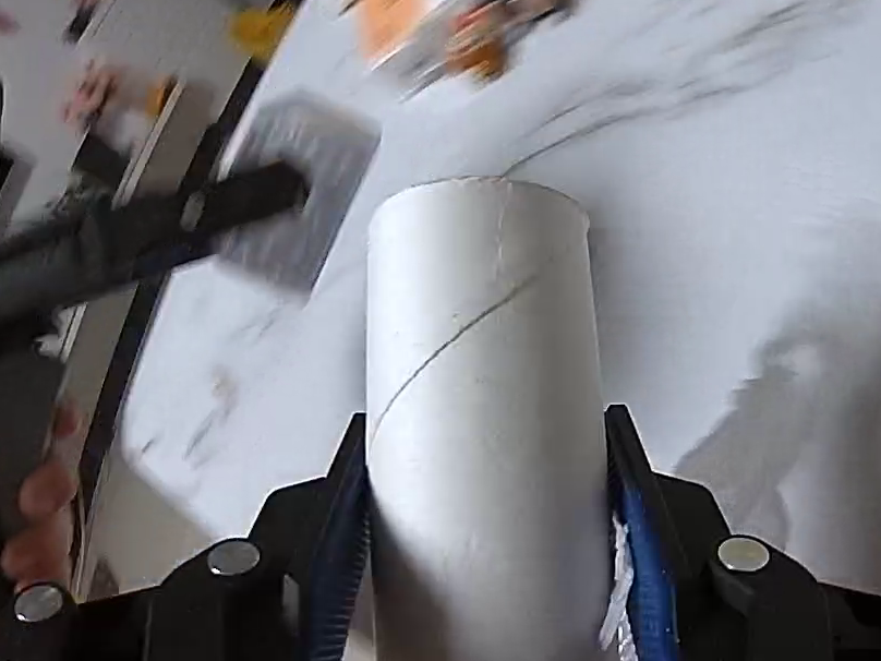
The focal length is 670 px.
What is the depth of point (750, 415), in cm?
19.7
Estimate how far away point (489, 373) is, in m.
0.100
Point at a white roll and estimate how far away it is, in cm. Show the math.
Location: (482, 351)
Edge pixels: (374, 511), (607, 498)
Size in the image = sqrt((607 - 374)**2 + (511 - 498)**2) = 233 px
Real size ~ 3.6 cm
Depth = focal length * real size / size in the image = 670 * 3.6 / 233 = 10.4 cm
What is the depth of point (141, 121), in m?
2.464
